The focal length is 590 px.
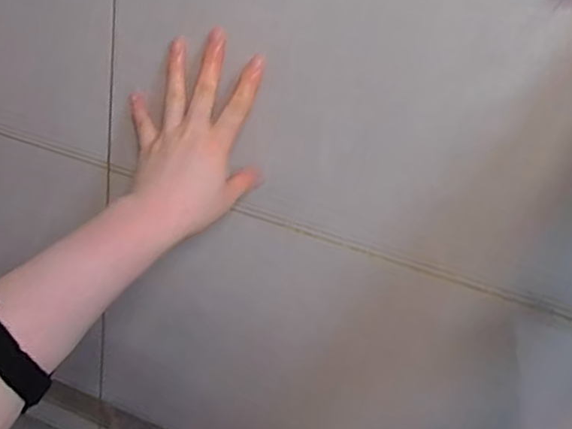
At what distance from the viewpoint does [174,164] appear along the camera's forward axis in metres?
0.454

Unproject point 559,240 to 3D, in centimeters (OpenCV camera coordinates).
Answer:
(21.0, 1.6, 52.6)

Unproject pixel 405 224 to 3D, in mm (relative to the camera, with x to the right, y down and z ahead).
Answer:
(100, 6, 557)

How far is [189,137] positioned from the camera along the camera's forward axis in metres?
0.464

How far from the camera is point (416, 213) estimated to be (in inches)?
21.50

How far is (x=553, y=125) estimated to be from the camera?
0.466 metres

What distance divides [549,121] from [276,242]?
25.2cm

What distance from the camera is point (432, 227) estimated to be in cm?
55.3

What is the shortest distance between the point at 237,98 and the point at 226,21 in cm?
6.5

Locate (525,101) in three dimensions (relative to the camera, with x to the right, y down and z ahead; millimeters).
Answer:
(167, -84, 460)

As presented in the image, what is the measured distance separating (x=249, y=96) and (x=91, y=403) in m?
0.556

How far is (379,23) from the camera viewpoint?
445 millimetres

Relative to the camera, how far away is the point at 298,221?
57.7 centimetres

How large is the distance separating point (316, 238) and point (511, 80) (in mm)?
223

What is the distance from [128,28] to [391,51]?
21.9 cm

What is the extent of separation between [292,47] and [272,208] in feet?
0.525

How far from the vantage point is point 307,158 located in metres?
0.528

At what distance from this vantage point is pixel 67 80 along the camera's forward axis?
35.10 inches
